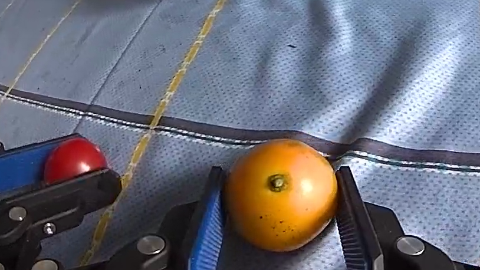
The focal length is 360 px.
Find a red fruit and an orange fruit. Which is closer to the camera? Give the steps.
Red fruit: at (73, 160), depth ≈ 13.3 cm
Orange fruit: at (280, 194), depth ≈ 9.8 cm
Compare the depths: 9.8 < 13.3
Closer to the camera: orange fruit
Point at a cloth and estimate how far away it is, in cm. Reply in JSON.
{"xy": [338, 49], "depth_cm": 17.3}
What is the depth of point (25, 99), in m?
0.209
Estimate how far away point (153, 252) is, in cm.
7.4
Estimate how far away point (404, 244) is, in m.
0.077
